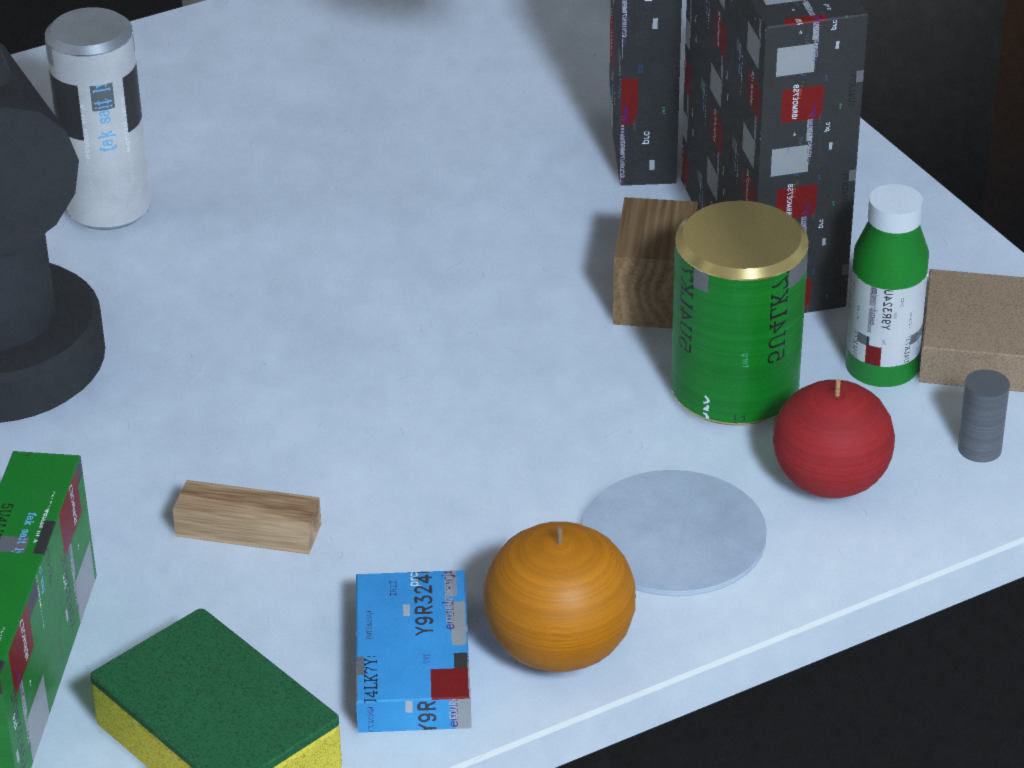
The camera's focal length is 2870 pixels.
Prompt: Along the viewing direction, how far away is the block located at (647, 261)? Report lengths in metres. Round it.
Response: It's about 1.7 meters away.

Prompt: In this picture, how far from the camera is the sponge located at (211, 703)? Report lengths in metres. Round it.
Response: Somewhere near 1.4 meters.

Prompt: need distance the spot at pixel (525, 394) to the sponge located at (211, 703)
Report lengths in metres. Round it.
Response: About 0.3 meters, straight-line.

